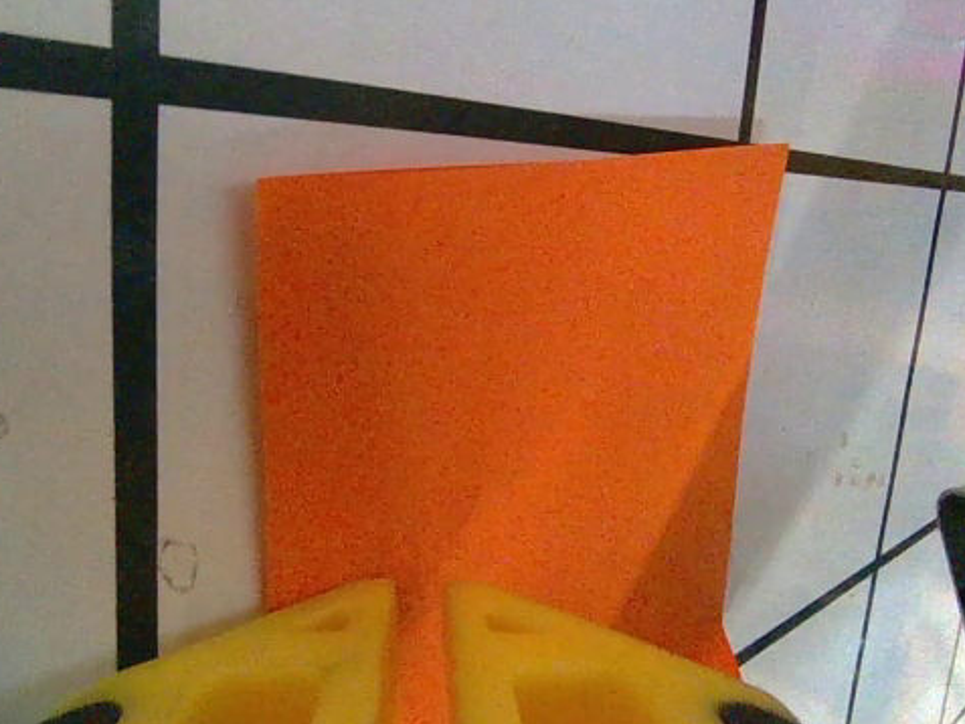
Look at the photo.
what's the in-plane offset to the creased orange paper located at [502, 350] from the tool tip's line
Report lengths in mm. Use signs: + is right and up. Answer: [11, 27]
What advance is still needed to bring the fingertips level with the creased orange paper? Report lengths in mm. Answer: 17
